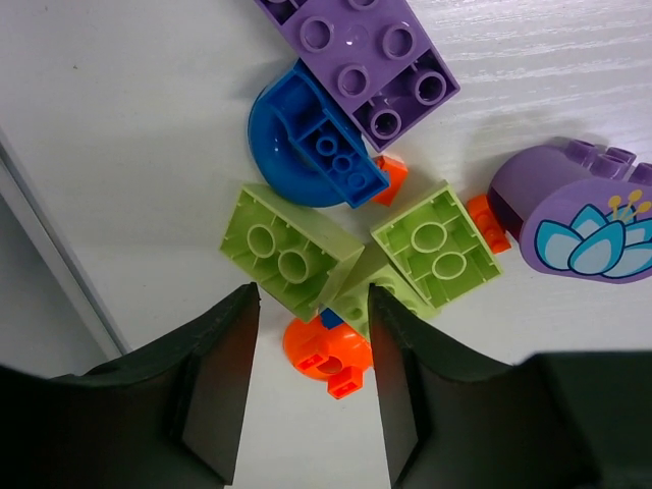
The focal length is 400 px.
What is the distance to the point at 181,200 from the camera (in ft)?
0.52

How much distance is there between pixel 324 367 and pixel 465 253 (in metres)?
0.09

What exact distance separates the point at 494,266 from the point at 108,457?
13.6cm

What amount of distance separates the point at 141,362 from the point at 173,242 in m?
0.10

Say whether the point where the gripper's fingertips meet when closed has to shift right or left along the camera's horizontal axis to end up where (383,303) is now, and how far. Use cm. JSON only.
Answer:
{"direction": "right", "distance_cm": 2.3}

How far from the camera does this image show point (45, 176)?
0.15 metres

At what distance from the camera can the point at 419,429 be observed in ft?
0.22

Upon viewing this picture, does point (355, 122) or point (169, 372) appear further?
point (355, 122)

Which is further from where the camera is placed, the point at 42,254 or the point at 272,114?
the point at 42,254

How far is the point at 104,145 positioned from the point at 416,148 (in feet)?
0.38

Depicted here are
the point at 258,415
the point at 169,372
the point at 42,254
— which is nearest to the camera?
the point at 169,372

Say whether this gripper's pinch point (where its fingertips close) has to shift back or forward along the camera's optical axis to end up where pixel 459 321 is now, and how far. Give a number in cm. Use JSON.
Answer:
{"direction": "forward", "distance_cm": 4.9}

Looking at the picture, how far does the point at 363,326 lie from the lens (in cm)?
17.1

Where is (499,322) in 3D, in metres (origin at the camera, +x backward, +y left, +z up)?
(-0.199, -0.085, -0.039)

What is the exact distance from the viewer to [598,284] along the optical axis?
189 mm

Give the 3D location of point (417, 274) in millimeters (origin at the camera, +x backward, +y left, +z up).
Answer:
(-155, -34, -11)

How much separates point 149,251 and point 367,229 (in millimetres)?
93

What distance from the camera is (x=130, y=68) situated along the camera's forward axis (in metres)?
0.13

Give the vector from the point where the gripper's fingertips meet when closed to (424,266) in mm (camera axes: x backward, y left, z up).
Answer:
(-4, -43, 10)

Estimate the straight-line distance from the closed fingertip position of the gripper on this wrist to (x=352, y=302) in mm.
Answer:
21

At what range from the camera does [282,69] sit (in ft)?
0.44

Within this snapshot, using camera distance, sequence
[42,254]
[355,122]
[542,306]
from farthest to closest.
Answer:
1. [542,306]
2. [42,254]
3. [355,122]

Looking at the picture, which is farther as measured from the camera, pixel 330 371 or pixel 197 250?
pixel 330 371

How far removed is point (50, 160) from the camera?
14.6 centimetres

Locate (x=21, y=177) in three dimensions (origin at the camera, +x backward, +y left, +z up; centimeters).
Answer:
(-14.9, 11.6, 2.5)

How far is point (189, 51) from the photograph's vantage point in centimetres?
12.9

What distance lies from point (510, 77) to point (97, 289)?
19.0 centimetres
